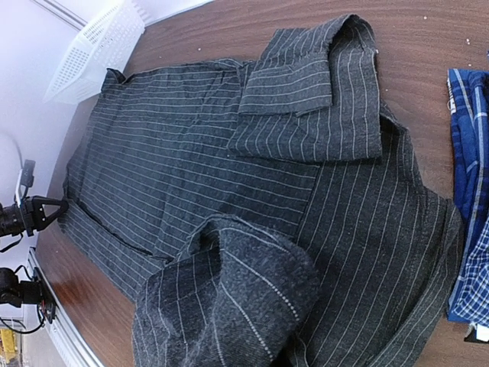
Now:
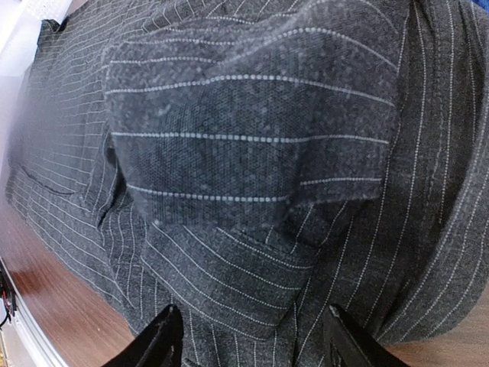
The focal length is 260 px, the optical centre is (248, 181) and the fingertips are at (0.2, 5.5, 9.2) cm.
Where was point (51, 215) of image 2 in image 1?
[123, 263]
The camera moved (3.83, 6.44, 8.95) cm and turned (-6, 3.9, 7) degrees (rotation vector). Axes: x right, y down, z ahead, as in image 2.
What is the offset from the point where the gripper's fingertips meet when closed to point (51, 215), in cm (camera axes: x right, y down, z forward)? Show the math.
In image 1: (123, 263)
Lens distortion: too large to triangulate
Depth ≈ 23.4 cm
Right of the camera ≈ -22.3 cm
Down from the camera ≈ 3.9 cm
Offset = (right, down, depth) - fingertips = (-22.3, 3.9, 23.4) - (0.2, 5.5, 9.2) = (-22.5, -1.6, 14.2) cm
Between the fingers? no
